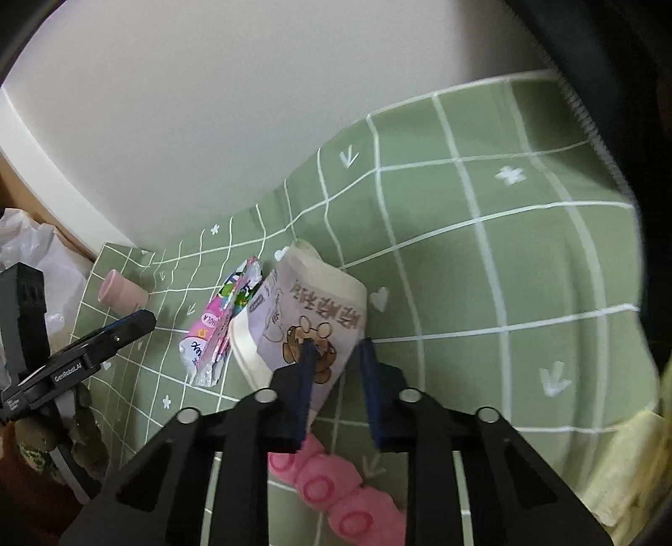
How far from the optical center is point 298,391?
0.084 m

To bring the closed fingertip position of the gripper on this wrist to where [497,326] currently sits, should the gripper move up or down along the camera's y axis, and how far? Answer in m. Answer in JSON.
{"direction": "up", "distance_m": 0.019}

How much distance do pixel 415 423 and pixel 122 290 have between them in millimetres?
366

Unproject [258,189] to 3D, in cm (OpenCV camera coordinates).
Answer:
(-6.9, -8.5, 21.6)

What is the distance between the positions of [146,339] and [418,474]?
33.5cm

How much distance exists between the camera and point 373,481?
0.106 metres

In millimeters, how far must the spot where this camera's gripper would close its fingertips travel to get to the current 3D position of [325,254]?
77

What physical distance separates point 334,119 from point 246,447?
0.617ft

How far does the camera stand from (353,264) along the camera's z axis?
0.523ft

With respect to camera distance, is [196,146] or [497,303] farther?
[196,146]

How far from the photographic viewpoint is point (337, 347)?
0.391 feet

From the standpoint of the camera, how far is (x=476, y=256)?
9.9cm

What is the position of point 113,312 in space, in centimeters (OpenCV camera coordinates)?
(-31.9, 4.2, 26.9)

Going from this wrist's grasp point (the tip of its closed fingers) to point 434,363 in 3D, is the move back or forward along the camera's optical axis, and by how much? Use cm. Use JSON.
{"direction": "back", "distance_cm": 2.1}

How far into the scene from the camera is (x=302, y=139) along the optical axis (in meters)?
0.171

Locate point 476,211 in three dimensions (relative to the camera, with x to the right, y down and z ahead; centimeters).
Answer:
(6.7, -3.4, 10.7)

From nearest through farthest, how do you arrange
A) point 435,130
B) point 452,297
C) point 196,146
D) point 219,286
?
point 452,297
point 435,130
point 196,146
point 219,286

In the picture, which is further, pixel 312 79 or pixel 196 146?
pixel 196 146

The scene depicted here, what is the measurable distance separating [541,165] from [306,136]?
0.514 feet

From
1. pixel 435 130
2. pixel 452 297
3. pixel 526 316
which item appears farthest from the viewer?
pixel 435 130

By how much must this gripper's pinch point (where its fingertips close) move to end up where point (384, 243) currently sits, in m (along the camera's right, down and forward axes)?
(0.026, -0.058, 0.012)

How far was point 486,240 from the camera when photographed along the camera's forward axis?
0.099 m

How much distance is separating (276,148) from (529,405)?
226 mm

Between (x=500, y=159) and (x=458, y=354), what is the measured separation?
10.8 centimetres

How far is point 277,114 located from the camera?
0.154 m

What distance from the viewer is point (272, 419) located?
0.236ft
